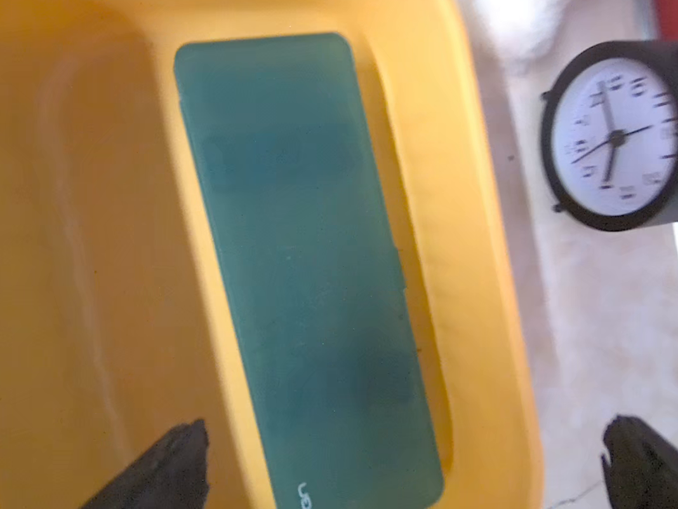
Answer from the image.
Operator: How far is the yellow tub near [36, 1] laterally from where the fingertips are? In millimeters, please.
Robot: Just about 119 millimeters to the left.
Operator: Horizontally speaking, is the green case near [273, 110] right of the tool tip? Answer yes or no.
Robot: No
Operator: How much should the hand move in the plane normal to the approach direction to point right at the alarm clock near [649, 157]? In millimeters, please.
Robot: Shift 113 millimeters to the right and 21 millimeters up.
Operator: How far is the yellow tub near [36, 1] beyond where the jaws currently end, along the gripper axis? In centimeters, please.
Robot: It's 8.8 centimeters.
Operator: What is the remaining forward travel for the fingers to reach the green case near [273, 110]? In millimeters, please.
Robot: Close to 106 millimeters.
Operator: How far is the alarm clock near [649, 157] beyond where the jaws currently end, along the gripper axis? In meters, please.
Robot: 0.127 meters in the pointing direction.
